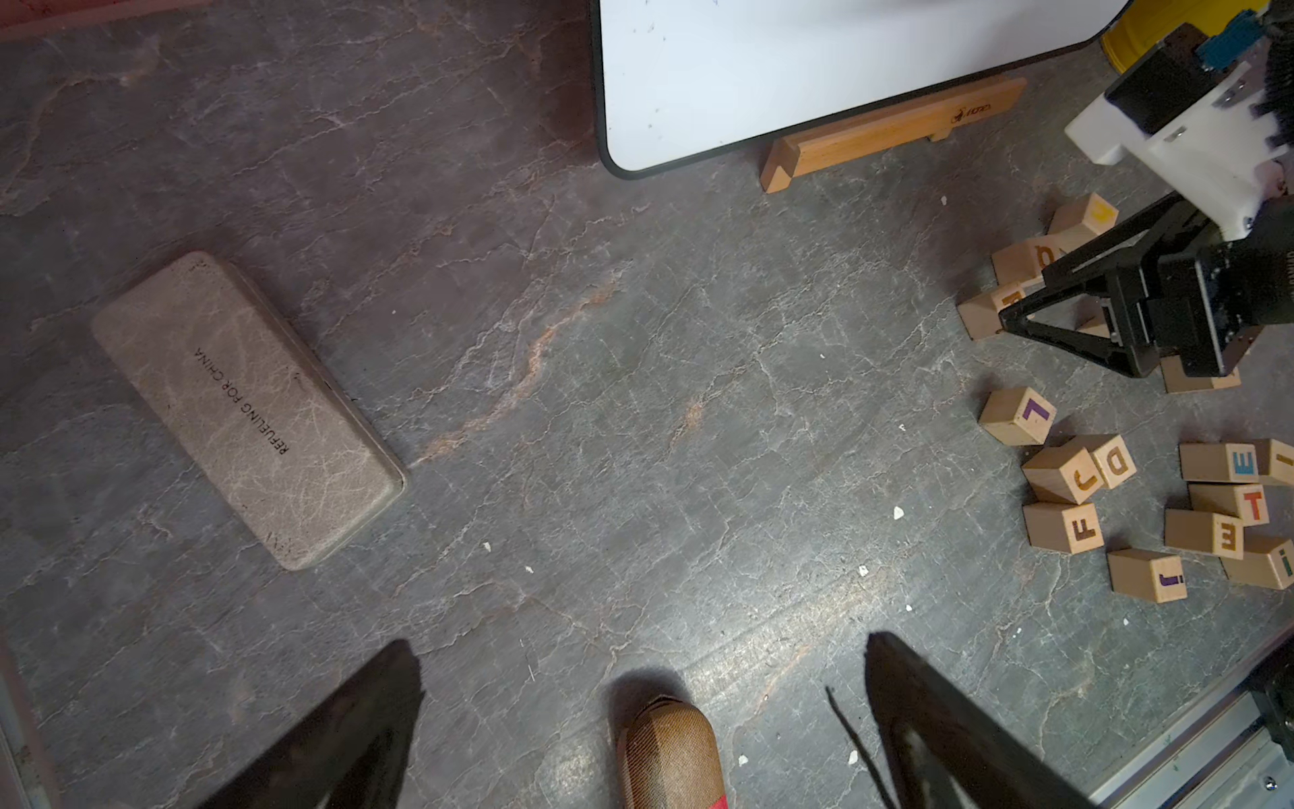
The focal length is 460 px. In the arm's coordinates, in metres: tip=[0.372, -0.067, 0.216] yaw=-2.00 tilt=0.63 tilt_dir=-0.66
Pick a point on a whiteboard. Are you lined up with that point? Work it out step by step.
Whiteboard: at (712, 71)
Spot straight below the gripper: (590, 531)
Error right in the picture ≈ 0.055 m
Error up in the picture ≈ 0.231 m
Picture right, in the arm's axes = (cos(yaw), sin(yaw)) = (cos(-2.00), sin(-2.00)) = (-0.416, -0.909)
Picture up, in the arm's axes = (-sin(yaw), cos(yaw)) = (0.909, -0.416)
Move = error right × picture right + error up × picture up = 0.055 × (-0.416, -0.909) + 0.231 × (0.909, -0.416) = (0.187, -0.146) m
New position = tip + move = (0.372, -0.067) + (0.187, -0.146) = (0.559, -0.213) m
Length of the move = √(0.187² + (-0.146)²) = 0.237 m
Lined up (within 0.02 m)? 0.237 ≥ 0.02, so no
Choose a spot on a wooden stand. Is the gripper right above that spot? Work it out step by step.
Wooden stand: at (927, 116)
Spot straight below the gripper: (590, 531)
Error right in the picture ≈ 0.218 m
Error up in the picture ≈ 0.256 m
Picture right, in the arm's axes = (cos(yaw), sin(yaw)) = (cos(-2.00), sin(-2.00)) = (-0.416, -0.909)
Picture up, in the arm's axes = (-sin(yaw), cos(yaw)) = (0.909, -0.416)
Move = error right × picture right + error up × picture up = 0.218 × (-0.416, -0.909) + 0.256 × (0.909, -0.416) = (0.142, -0.305) m
New position = tip + move = (0.372, -0.067) + (0.142, -0.305) = (0.514, -0.372) m
Length of the move = √(0.142² + (-0.305)²) = 0.336 m
Lined up (within 0.02 m)? 0.336 ≥ 0.02, so no
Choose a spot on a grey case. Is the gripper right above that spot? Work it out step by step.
Grey case: at (222, 369)
Spot straight below the gripper: (590, 531)
Error right in the picture ≈ -0.194 m
Error up in the picture ≈ 0.085 m
Picture right, in the arm's axes = (cos(yaw), sin(yaw)) = (cos(-2.00), sin(-2.00)) = (-0.416, -0.909)
Picture up, in the arm's axes = (-sin(yaw), cos(yaw)) = (0.909, -0.416)
Move = error right × picture right + error up × picture up = -0.194 × (-0.416, -0.909) + 0.085 × (0.909, -0.416) = (0.158, 0.141) m
New position = tip + move = (0.372, -0.067) + (0.158, 0.141) = (0.530, 0.074) m
Length of the move = √(0.158² + 0.141²) = 0.212 m
Lined up (within 0.02 m)? 0.212 ≥ 0.02, so no
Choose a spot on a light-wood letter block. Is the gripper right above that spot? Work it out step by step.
Light-wood letter block: at (1018, 416)
Spot straight below the gripper: (590, 531)
Error right in the picture ≈ 0.305 m
Error up in the picture ≈ 0.071 m
Picture right, in the arm's axes = (cos(yaw), sin(yaw)) = (cos(-2.00), sin(-2.00)) = (-0.416, -0.909)
Picture up, in the arm's axes = (-sin(yaw), cos(yaw)) = (0.909, -0.416)
Move = error right × picture right + error up × picture up = 0.305 × (-0.416, -0.909) + 0.071 × (0.909, -0.416) = (-0.062, -0.307) m
New position = tip + move = (0.372, -0.067) + (-0.062, -0.307) = (0.310, -0.374) m
Length of the move = √((-0.062)² + (-0.307)²) = 0.313 m
Lined up (within 0.02 m)? 0.313 ≥ 0.02, so no
